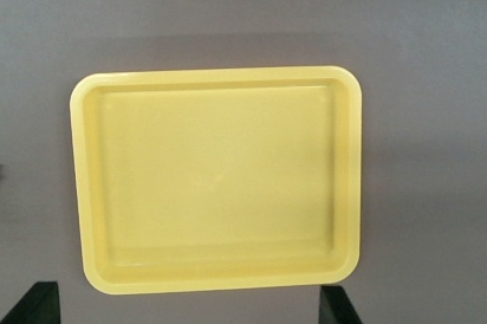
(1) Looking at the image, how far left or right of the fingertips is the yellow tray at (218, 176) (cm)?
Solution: Roughly 0.6 cm right.
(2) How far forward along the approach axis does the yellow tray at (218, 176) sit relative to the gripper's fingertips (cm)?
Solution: 39.8 cm more.
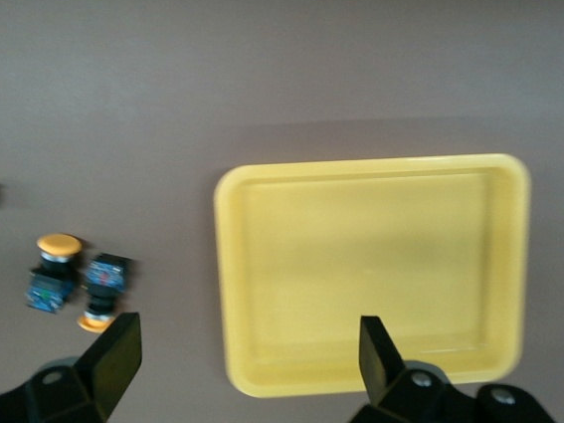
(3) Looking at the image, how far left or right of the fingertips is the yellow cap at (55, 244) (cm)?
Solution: Roughly 22.5 cm left.
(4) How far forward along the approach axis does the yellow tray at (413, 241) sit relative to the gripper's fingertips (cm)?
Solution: 27.6 cm more.
